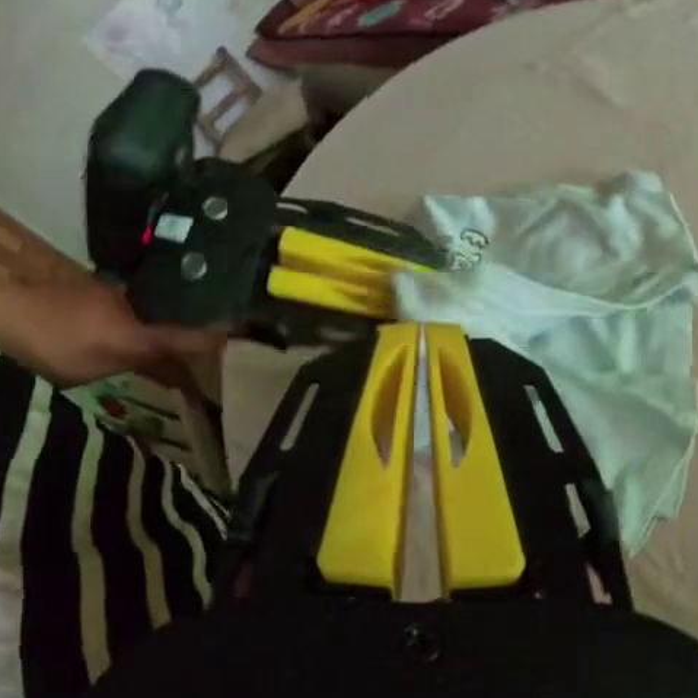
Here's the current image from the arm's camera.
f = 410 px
The surface at 72,204 lies at roughly 190 cm from the camera.
Looking through the camera, the surface at 297,516 is about 7 cm away.
Relative to the camera, the surface at 128,64 is deeper than the surface at 448,22 by 74 cm.
The camera depth at the surface at 622,153 is 35 cm.
From the lens, the surface at 110,37 is about 145 cm away.
